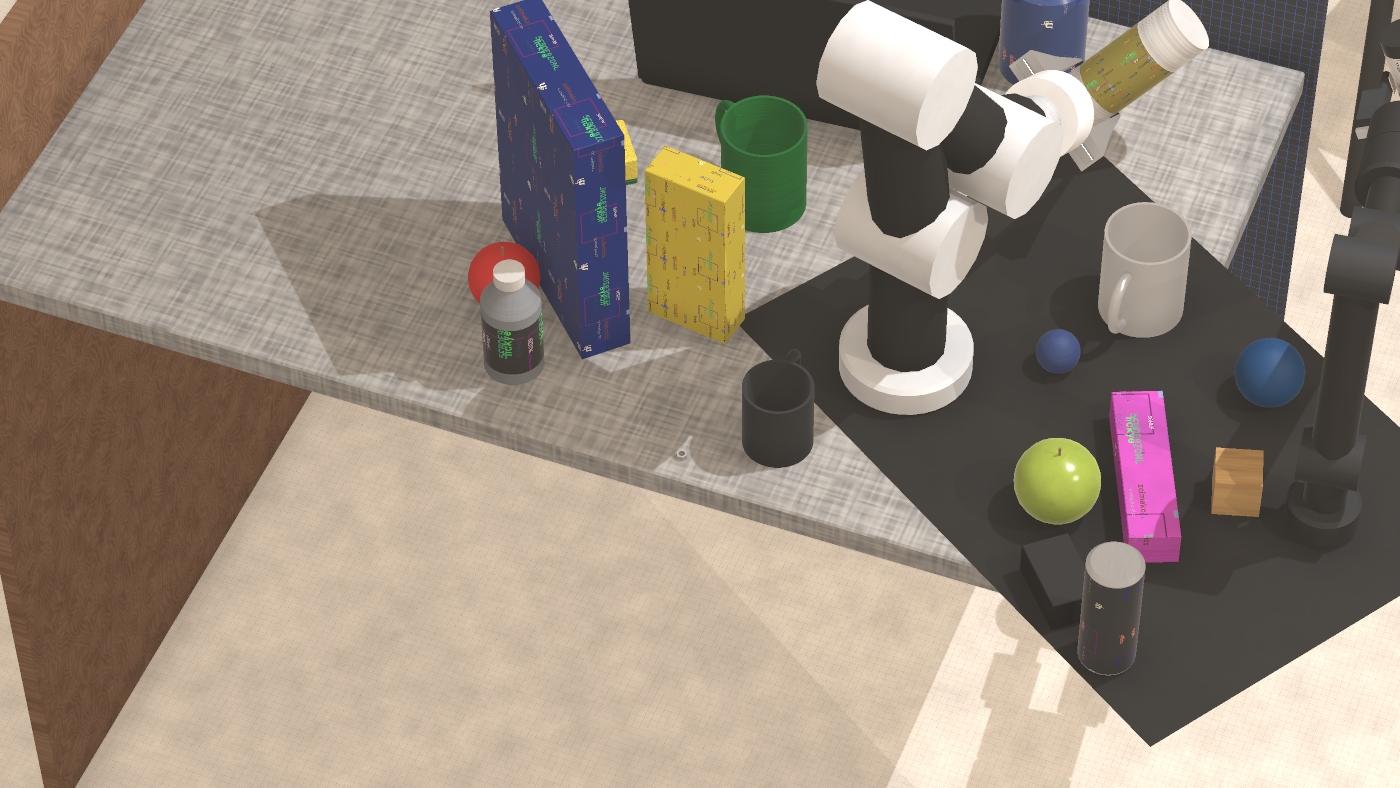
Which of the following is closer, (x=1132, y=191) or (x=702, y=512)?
(x=1132, y=191)

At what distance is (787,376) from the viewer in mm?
4063

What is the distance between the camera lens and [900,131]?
378.5 centimetres

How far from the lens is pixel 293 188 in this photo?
14.153ft

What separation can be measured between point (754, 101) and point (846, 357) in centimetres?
30.0

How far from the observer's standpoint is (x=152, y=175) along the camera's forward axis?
432.7cm

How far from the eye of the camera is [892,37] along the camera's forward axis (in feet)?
12.394

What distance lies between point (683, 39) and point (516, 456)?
3.423 ft

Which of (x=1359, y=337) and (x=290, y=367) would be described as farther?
(x=290, y=367)

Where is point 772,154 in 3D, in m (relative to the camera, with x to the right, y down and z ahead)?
(0.071, -0.233, 4.190)

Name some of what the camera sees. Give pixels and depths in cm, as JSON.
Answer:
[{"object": "can", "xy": [1111, 608], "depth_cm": 382.1}, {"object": "box", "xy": [562, 175], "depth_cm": 400.7}]

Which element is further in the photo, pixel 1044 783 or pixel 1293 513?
pixel 1044 783

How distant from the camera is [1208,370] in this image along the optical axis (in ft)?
13.589

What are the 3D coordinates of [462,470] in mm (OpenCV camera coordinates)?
(-289, 93, 5230)

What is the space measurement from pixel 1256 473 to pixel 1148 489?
0.334 feet

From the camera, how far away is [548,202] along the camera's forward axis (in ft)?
13.411

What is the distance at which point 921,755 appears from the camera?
4.940m

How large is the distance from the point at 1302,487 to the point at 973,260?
0.371 m
